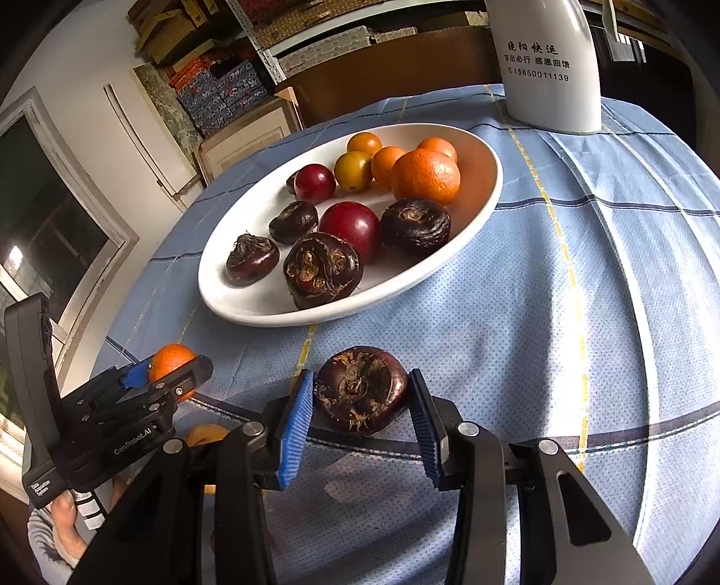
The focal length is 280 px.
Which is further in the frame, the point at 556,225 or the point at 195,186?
the point at 195,186

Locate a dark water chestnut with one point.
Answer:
[360, 387]

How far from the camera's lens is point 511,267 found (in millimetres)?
145

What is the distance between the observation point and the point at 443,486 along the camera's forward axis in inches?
2.49

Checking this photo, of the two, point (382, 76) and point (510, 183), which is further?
point (382, 76)

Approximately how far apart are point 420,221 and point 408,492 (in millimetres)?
136

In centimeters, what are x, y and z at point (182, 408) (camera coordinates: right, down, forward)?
(-14.2, 8.1, 17.5)

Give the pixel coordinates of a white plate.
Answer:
(252, 306)

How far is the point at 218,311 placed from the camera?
15.6 centimetres

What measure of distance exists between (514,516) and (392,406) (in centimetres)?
7.3

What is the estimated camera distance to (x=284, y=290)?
0.620ft

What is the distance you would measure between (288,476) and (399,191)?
16.6 cm

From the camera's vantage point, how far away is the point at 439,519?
3.37 inches

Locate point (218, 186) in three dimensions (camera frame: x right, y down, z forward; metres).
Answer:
(-0.311, -0.260, 0.502)

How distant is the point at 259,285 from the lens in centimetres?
20.1

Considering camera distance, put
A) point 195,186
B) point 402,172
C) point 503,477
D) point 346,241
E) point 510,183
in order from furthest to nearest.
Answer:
point 195,186
point 510,183
point 402,172
point 346,241
point 503,477

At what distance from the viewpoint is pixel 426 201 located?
0.508ft

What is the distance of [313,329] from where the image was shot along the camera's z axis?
17.3 centimetres

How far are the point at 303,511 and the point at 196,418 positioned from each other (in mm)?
110
